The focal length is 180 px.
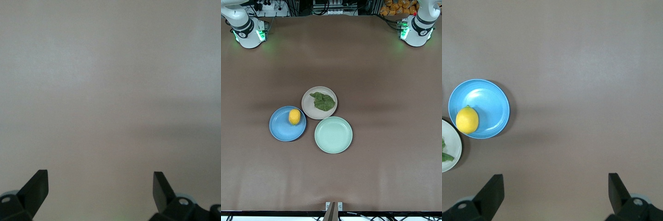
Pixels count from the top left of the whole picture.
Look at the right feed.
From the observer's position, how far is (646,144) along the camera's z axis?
61.3 cm

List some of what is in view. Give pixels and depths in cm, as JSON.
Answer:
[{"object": "blue plate", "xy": [489, 99], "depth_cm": 62.3}]

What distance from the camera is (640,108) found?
598 millimetres

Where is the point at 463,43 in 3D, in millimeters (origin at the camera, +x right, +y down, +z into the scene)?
(-291, -223, 613)

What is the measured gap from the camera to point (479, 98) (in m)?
0.62

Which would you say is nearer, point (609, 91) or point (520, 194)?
point (609, 91)

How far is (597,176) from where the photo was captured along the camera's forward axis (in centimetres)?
64.1

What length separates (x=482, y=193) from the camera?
0.399ft

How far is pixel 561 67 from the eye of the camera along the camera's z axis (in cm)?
60.0

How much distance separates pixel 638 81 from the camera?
1.926 ft

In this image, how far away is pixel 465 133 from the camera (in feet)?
1.98

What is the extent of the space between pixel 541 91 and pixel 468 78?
250 millimetres

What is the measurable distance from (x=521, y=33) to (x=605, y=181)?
59.7 cm

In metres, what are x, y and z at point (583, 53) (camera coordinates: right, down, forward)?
(0.104, -0.190, 0.589)

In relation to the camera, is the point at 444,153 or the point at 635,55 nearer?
the point at 635,55

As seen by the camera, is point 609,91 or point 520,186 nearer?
point 609,91

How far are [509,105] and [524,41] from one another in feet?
0.72

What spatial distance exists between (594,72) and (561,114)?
0.18 meters
